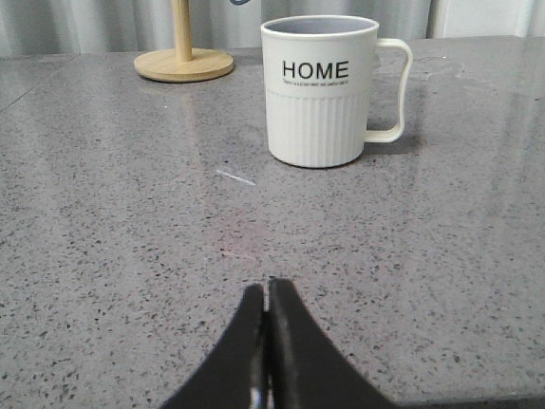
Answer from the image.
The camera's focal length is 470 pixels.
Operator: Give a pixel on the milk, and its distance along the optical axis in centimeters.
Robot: not in this picture
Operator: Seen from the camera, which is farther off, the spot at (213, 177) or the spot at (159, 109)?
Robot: the spot at (159, 109)
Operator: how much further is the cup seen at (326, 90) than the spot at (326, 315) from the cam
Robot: 10.0 cm
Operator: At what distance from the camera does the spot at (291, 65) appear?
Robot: 31.2 cm
